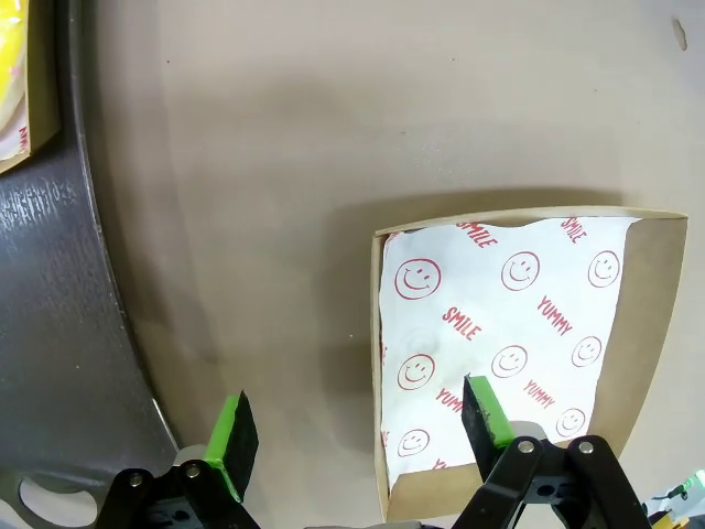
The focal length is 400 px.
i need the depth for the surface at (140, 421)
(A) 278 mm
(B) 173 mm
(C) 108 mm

B

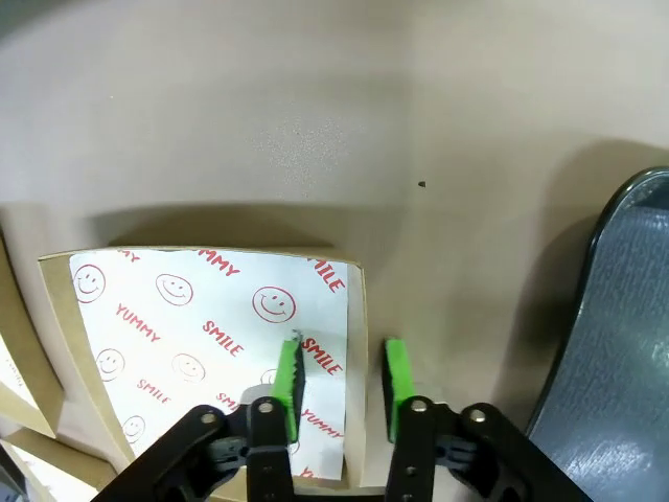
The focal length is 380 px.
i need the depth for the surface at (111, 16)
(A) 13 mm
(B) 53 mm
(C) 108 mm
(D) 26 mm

C

